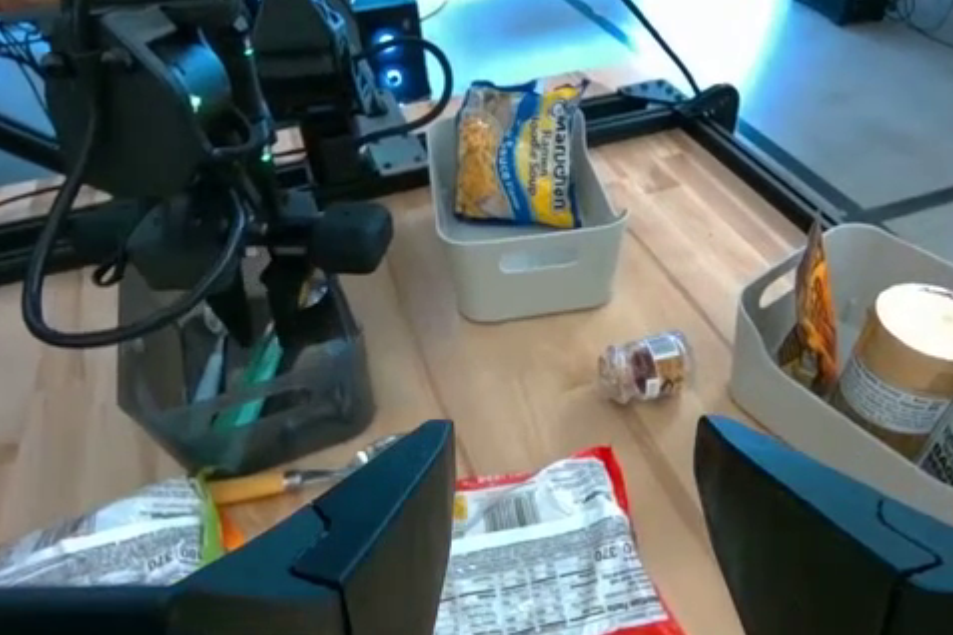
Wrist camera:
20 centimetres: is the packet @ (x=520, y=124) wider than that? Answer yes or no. No.
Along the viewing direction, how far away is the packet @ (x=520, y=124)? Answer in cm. 53.9
